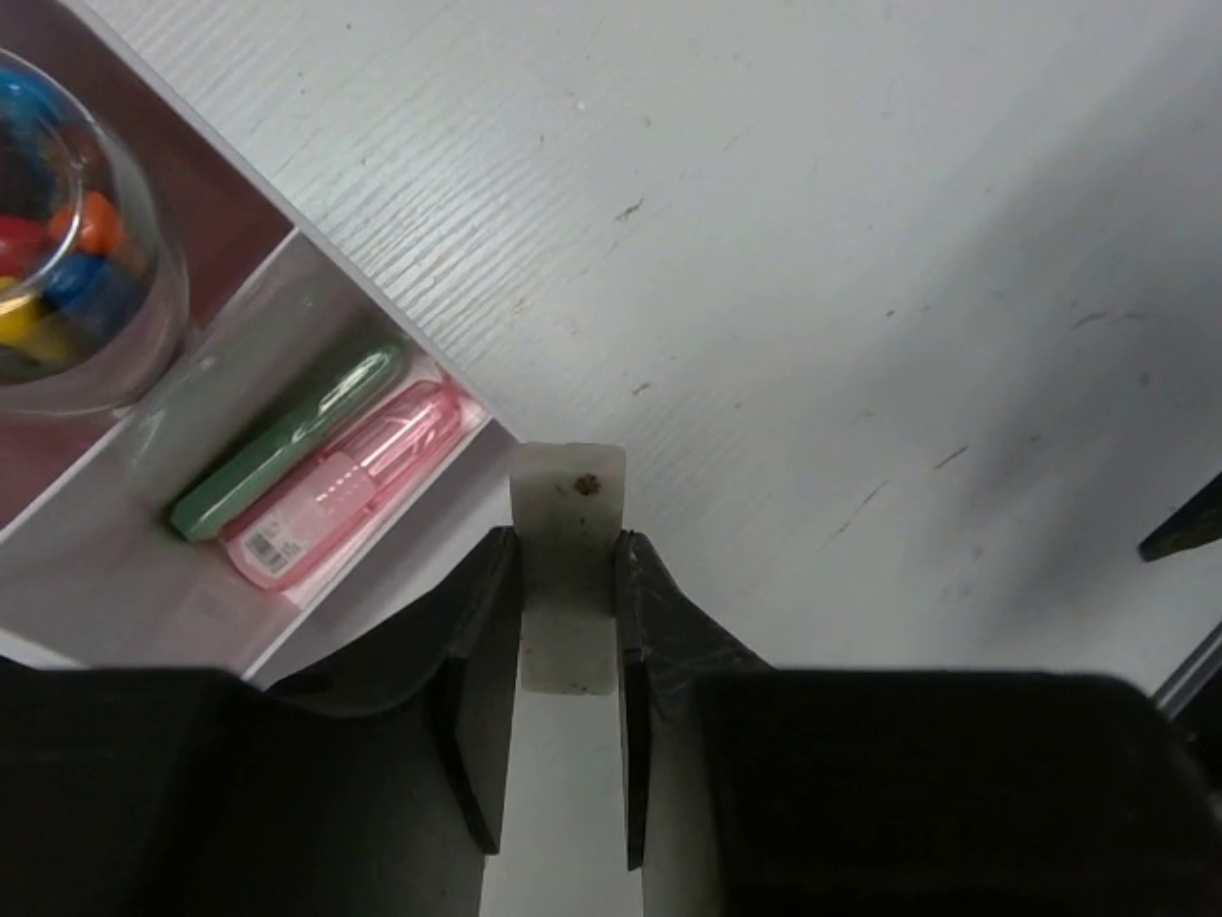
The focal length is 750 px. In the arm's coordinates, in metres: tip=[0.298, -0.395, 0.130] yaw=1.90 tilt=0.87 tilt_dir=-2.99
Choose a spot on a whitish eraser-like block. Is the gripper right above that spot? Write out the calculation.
Whitish eraser-like block: at (566, 488)
Spot straight below the gripper: (569, 550)
Offset right in the picture ≈ -0.003 m
Offset up in the picture ≈ 0.013 m
Picture right, in the arm's axes = (cos(yaw), sin(yaw)) = (cos(1.90), sin(1.90)) = (-0.323, 0.946)
Picture up, in the arm's axes = (-sin(yaw), cos(yaw)) = (-0.946, -0.323)
Move = offset right · picture right + offset up · picture up = -0.003 · (-0.323, 0.946) + 0.013 · (-0.946, -0.323) = (-0.011, -0.007) m
New position = tip + move = (0.298, -0.395) + (-0.011, -0.007) = (0.287, -0.402) m
Distance to move = √((-0.011)² + (-0.007)²) = 0.013 m
Lined up (within 0.02 m)? 0.013 < 0.02, so yes
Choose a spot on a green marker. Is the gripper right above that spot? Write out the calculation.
Green marker: at (270, 457)
Spot straight below the gripper: (569, 550)
Offset right in the picture ≈ -0.077 m
Offset up in the picture ≈ 0.017 m
Picture right, in the arm's axes = (cos(yaw), sin(yaw)) = (cos(1.90), sin(1.90)) = (-0.323, 0.946)
Picture up, in the arm's axes = (-sin(yaw), cos(yaw)) = (-0.946, -0.323)
Move = offset right · picture right + offset up · picture up = -0.077 · (-0.323, 0.946) + 0.017 · (-0.946, -0.323) = (0.009, -0.078) m
New position = tip + move = (0.298, -0.395) + (0.009, -0.078) = (0.307, -0.473) m
Distance to move = √(0.009² + (-0.078)²) = 0.079 m
Lined up (within 0.02 m)? 0.079 ≥ 0.02, so no
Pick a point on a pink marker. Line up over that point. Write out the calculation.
Pink marker: at (319, 505)
Spot straight below the gripper: (569, 550)
Offset right in the picture ≈ -0.063 m
Offset up in the picture ≈ 0.001 m
Picture right, in the arm's axes = (cos(yaw), sin(yaw)) = (cos(1.90), sin(1.90)) = (-0.323, 0.946)
Picture up, in the arm's axes = (-sin(yaw), cos(yaw)) = (-0.946, -0.323)
Move = offset right · picture right + offset up · picture up = -0.063 · (-0.323, 0.946) + 0.001 · (-0.946, -0.323) = (0.019, -0.060) m
New position = tip + move = (0.298, -0.395) + (0.019, -0.060) = (0.317, -0.455) m
Distance to move = √(0.019² + (-0.060)²) = 0.063 m
Already lined up (within 0.02 m)? 0.063 ≥ 0.02, so no
